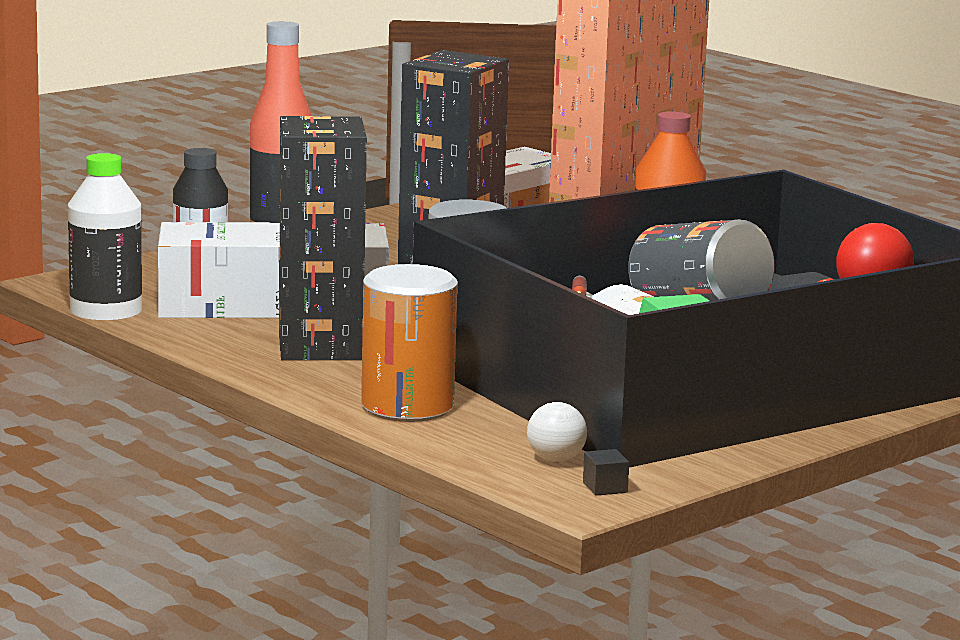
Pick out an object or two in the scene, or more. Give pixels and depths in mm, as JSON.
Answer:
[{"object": "can", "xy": [702, 260], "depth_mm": 1998}]

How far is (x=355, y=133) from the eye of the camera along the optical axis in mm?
2024

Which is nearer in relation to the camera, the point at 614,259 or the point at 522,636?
the point at 614,259

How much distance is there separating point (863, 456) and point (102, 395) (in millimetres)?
2855

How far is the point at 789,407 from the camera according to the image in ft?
6.320

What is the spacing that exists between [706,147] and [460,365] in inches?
185.09

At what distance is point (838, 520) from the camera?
4.113 meters

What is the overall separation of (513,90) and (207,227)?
5.163 ft

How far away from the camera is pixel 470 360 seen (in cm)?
200.4

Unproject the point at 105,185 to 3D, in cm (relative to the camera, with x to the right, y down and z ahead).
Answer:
(-32.6, -11.7, 213.6)

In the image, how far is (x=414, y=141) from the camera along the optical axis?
2204 millimetres

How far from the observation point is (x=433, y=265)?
203.2 centimetres

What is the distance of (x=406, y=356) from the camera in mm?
1912

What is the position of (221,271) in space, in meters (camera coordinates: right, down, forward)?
(-0.227, -0.043, 2.159)

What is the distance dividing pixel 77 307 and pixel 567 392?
507 millimetres

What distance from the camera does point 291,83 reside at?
2.275 m

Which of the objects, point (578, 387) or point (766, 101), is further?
point (766, 101)

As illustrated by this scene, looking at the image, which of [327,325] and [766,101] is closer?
[327,325]
